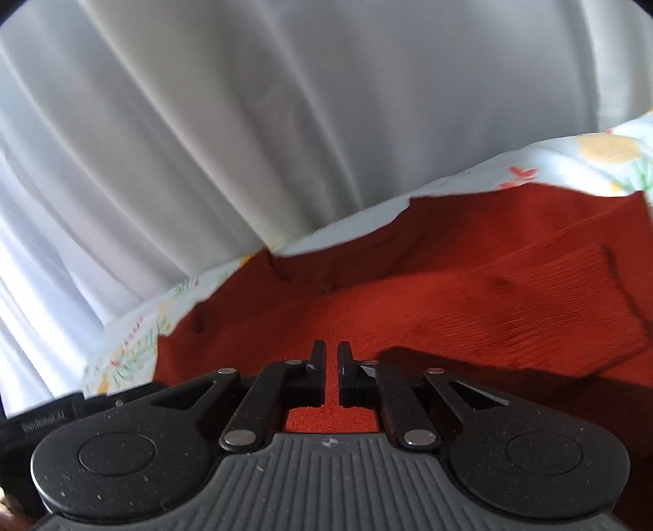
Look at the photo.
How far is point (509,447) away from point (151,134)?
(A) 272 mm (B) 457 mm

(B)

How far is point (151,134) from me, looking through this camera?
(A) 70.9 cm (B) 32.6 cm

(B)

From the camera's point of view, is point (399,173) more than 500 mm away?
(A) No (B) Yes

(A)

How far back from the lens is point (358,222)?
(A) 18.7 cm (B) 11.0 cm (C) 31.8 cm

(C)

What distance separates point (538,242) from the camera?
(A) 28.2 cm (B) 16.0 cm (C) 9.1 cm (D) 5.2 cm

(B)

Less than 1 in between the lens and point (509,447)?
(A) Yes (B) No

(B)

